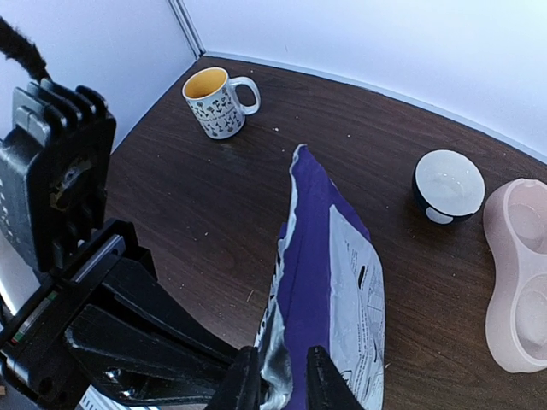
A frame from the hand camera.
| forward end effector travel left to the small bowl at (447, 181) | 321 mm |
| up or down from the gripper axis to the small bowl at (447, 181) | down |
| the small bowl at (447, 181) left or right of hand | right |
